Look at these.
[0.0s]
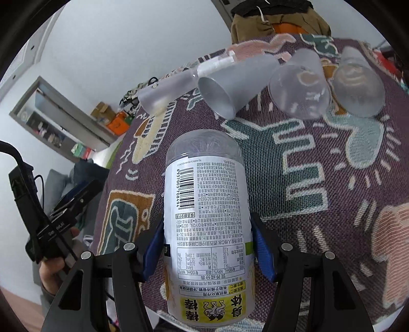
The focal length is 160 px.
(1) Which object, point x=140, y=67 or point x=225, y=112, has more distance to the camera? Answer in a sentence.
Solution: Point x=140, y=67 sits farther back.
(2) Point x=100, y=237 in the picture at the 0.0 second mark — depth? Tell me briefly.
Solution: Depth: 29.6 centimetres.
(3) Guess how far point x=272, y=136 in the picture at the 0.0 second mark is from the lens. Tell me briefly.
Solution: About 20.2 centimetres.
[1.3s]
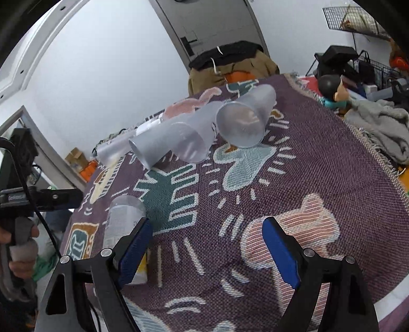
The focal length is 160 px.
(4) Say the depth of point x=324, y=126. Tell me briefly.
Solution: Somewhere near 22.9 centimetres.
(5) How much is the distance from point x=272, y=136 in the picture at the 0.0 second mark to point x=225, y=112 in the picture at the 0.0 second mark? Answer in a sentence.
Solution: My estimate is 9.4 centimetres.
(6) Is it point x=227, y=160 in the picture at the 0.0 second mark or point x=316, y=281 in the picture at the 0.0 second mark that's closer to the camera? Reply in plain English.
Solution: Point x=316, y=281 in the picture at the 0.0 second mark, I think.
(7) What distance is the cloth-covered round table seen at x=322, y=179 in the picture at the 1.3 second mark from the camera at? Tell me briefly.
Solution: Around 17.0 centimetres.
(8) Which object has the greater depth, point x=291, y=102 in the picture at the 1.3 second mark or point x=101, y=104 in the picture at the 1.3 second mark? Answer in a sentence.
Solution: It's point x=101, y=104 in the picture at the 1.3 second mark.
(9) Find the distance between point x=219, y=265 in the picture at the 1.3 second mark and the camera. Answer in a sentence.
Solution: It's about 15.7 centimetres away.
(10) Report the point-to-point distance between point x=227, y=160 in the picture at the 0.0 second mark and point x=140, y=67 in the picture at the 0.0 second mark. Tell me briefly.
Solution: Approximately 205.4 centimetres.
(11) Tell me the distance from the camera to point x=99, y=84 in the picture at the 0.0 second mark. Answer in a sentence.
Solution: The depth is 159.5 centimetres.
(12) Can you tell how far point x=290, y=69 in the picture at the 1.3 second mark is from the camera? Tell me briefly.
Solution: Depth: 107.1 centimetres.
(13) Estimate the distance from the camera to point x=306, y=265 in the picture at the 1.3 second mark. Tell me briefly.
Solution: Looks like 5.8 centimetres.
